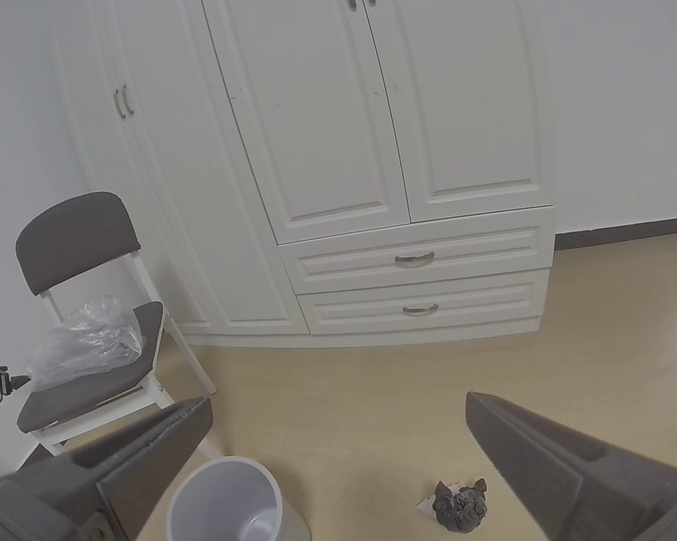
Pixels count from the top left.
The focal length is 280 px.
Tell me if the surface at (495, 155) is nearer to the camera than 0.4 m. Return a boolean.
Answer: false
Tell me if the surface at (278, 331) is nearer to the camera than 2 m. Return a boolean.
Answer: true
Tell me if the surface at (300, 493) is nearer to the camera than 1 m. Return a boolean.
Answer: true
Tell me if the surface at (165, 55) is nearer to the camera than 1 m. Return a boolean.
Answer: true
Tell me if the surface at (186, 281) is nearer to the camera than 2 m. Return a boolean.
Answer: true
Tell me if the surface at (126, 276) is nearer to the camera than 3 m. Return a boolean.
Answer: true
